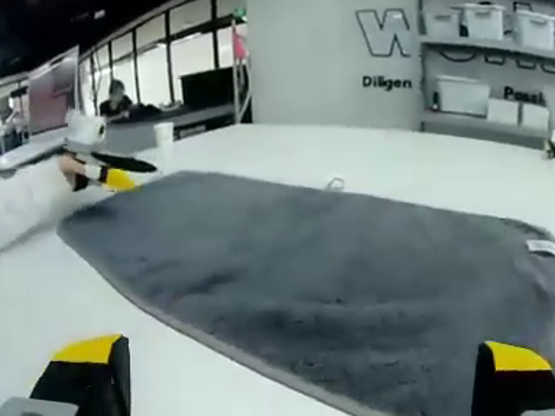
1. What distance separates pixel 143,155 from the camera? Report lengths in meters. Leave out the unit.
0.959
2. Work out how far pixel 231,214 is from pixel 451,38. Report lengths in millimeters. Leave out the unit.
1970
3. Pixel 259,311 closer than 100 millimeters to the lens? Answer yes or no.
no
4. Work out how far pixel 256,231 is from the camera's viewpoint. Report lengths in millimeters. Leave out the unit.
375
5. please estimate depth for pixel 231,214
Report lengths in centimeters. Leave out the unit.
43.2
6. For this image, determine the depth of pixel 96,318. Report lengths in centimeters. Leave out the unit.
24.2
